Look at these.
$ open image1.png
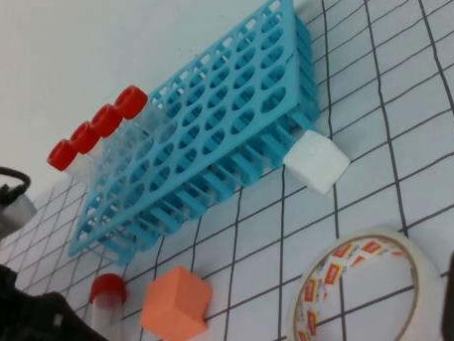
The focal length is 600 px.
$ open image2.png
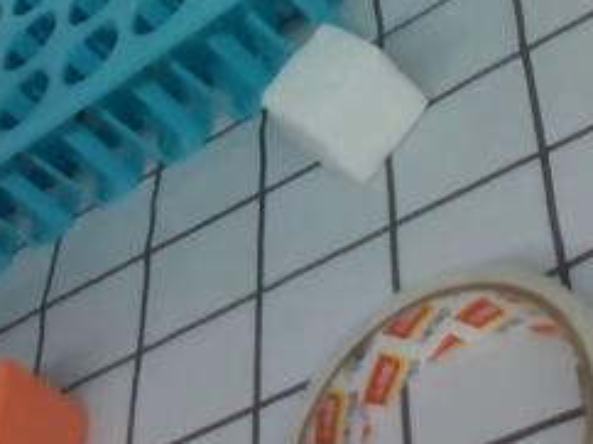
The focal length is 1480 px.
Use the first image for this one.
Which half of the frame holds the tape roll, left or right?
Right

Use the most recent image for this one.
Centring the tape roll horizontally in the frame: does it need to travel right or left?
Left

